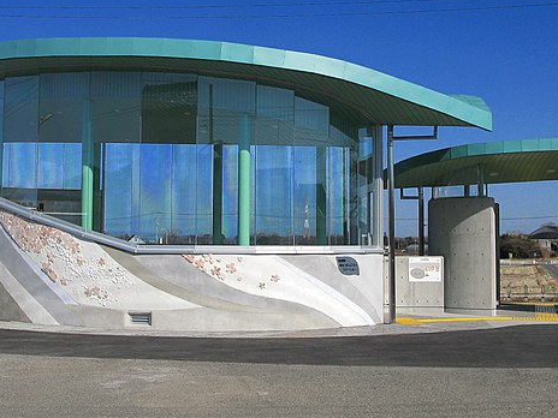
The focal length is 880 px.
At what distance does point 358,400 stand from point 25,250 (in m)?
9.27

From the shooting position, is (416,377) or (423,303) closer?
(416,377)

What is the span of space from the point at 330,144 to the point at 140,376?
846cm

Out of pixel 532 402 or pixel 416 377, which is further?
pixel 416 377

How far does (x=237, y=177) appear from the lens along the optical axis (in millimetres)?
16915

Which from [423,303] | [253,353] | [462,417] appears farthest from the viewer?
[423,303]

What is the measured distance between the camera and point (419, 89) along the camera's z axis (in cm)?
1733

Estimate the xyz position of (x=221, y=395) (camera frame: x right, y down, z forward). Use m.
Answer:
(-0.60, 1.98, 9.53)

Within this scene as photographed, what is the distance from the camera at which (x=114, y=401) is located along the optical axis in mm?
9126

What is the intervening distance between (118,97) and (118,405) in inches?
358

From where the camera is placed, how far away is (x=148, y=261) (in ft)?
52.8

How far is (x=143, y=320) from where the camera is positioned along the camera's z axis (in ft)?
52.9

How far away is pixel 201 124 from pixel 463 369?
750 cm

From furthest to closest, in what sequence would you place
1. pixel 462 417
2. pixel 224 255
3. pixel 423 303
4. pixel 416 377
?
pixel 423 303, pixel 224 255, pixel 416 377, pixel 462 417

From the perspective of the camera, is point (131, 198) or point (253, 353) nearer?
point (253, 353)

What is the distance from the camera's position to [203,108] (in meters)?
16.8

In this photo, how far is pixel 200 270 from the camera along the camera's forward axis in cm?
1610

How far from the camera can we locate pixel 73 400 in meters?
9.16

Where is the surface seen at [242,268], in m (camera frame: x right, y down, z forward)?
(-0.67, 1.08, 16.23)

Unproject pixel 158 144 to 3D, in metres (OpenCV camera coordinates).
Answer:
(-2.30, -1.23, 16.79)

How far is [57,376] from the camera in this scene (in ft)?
35.0

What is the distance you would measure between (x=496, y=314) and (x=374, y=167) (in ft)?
16.8

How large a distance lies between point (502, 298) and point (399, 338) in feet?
44.7
